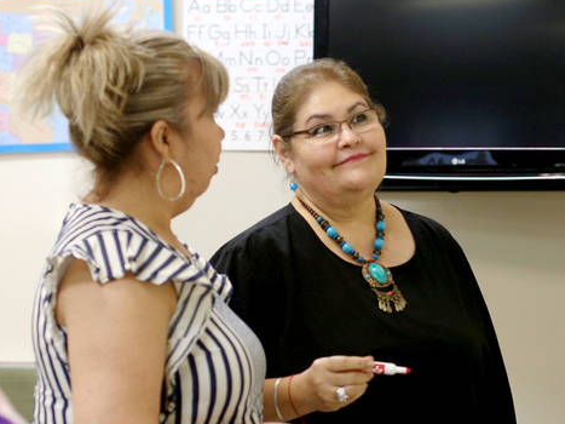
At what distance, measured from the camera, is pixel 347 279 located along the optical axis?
1754 mm

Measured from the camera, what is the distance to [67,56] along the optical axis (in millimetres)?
1274

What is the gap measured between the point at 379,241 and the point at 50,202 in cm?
191

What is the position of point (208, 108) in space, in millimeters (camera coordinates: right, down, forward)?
(-91, -130, 1341)

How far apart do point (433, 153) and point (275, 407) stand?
144 cm

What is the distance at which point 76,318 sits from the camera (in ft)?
3.77

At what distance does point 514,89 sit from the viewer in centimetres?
281

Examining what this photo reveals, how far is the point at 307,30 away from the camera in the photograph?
3.28 meters

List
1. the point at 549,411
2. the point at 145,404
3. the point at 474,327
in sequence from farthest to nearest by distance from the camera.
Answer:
the point at 549,411
the point at 474,327
the point at 145,404

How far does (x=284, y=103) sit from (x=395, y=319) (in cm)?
45

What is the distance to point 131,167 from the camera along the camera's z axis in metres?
1.28

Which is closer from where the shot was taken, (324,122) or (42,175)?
(324,122)

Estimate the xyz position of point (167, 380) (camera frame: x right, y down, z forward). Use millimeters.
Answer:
(-131, 195, 1215)

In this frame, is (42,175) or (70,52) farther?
(42,175)

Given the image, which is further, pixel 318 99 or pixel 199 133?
pixel 318 99

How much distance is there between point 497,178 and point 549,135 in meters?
0.19

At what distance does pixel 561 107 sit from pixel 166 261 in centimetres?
183

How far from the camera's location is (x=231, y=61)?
131 inches

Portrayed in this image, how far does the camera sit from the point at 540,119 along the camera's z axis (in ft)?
9.11

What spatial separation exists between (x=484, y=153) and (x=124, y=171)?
1718mm

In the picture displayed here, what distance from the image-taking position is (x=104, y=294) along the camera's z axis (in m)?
1.15

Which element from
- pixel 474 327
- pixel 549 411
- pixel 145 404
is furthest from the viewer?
pixel 549 411

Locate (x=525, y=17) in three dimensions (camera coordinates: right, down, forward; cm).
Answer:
(66, -53, 280)
